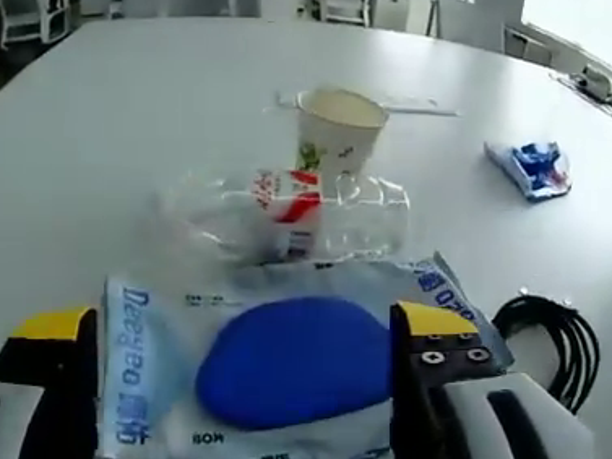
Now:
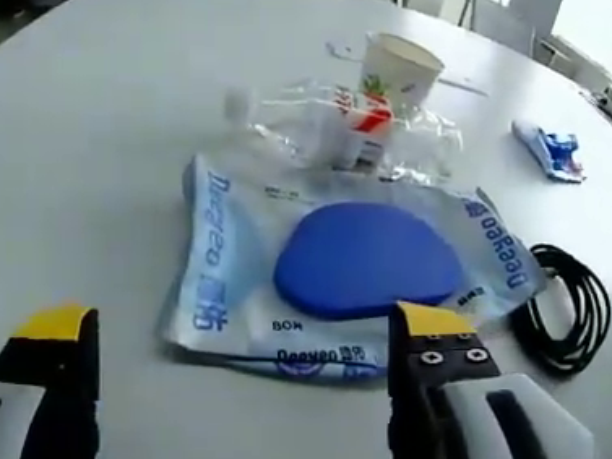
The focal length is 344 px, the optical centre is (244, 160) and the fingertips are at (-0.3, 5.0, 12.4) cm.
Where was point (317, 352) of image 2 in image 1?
out of view
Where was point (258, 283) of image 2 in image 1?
[180, 397]
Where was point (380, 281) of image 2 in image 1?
[312, 385]
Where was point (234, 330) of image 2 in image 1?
[155, 444]
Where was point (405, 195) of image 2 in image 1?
[347, 279]
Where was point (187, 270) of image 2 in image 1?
[105, 392]
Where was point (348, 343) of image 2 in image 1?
[271, 451]
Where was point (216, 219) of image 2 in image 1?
[132, 340]
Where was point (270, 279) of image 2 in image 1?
[191, 393]
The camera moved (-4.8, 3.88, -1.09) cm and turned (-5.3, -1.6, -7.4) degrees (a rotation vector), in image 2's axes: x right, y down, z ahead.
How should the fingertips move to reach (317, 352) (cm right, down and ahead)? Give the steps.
Same point in image 1: out of view, so can't triangulate
Depth by eye ≈ 13.1 cm
Right of the camera ≈ 3.2 cm
Down from the camera ≈ 8.4 cm
From the fingertips = (right, down, depth) - fingertips = (3.2, 8.4, 13.1) - (-0.3, 5.0, 12.4) = (3.5, 3.4, 0.7) cm
Is that point where the fingertips would close? no
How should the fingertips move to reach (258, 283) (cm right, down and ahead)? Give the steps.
Same point in image 1: (180, 397)
Lens distortion: too large to triangulate
Depth by eye ≈ 15.7 cm
Right of the camera ≈ 0.7 cm
Down from the camera ≈ 5.8 cm
From the fingertips = (right, down, depth) - fingertips = (0.7, 5.8, 15.7) - (-0.3, 5.0, 12.4) = (1.0, 0.8, 3.3) cm
Is that point where the fingertips would close? no
